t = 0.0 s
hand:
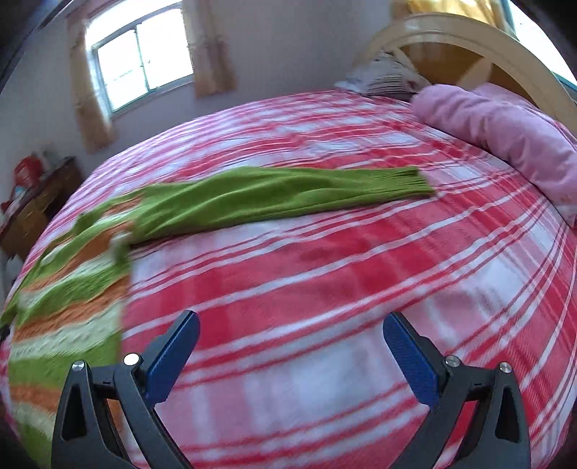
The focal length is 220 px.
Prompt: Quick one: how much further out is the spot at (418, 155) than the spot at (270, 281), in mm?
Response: roughly 134mm

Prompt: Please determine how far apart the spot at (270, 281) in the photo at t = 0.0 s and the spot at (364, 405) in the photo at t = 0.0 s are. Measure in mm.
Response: roughly 118mm

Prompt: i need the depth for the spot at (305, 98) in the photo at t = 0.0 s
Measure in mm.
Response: roughly 860mm

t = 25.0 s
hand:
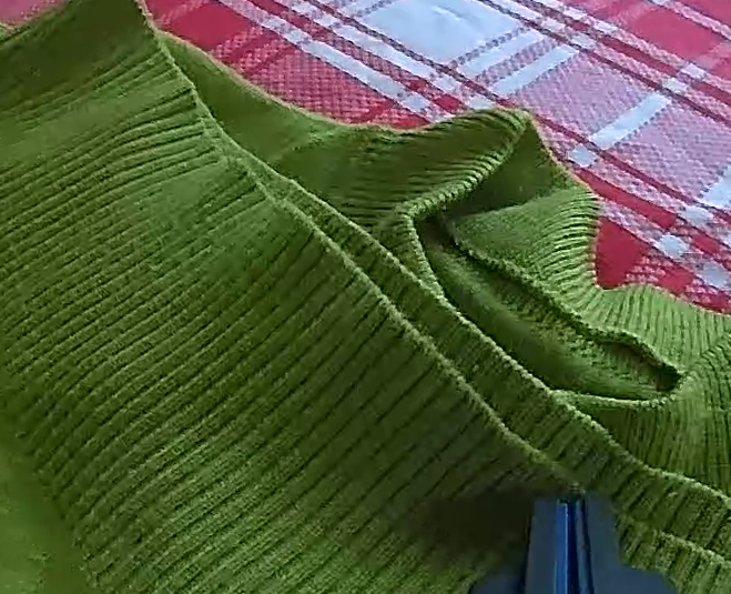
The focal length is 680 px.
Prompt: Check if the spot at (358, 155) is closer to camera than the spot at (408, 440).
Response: no

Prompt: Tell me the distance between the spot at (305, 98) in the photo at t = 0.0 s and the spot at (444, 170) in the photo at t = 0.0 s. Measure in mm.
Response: roughly 844mm

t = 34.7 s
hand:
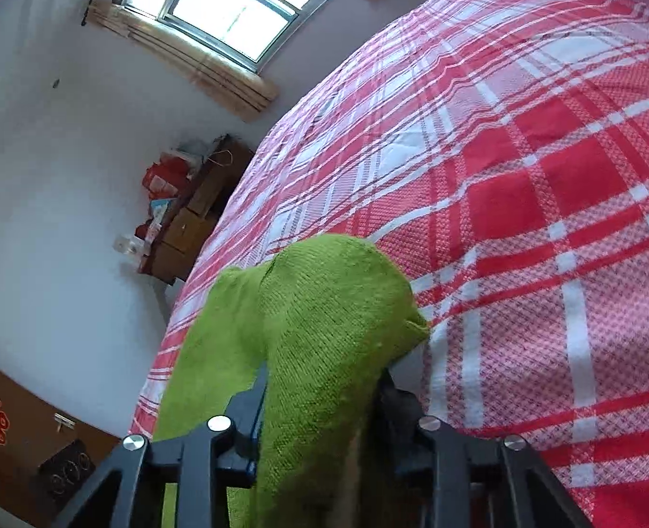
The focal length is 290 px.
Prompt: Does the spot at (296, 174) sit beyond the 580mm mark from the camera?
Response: no

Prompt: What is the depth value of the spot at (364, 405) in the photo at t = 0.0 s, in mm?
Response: roughly 102mm

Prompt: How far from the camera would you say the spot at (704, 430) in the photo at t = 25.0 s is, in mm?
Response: roughly 115mm

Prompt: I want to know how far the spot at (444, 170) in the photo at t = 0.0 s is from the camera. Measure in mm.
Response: roughly 267mm

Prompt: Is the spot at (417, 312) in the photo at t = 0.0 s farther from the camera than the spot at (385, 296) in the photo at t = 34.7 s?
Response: yes

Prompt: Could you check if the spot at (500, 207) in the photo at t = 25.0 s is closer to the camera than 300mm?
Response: yes

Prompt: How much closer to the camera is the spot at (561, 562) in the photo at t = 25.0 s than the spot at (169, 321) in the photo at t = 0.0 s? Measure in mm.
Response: 71mm

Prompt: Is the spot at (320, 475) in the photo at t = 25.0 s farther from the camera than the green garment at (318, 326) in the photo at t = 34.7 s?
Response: yes

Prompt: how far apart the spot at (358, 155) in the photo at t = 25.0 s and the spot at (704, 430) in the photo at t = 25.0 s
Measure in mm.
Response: roughly 100mm

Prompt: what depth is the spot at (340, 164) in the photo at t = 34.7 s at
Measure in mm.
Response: roughly 268mm

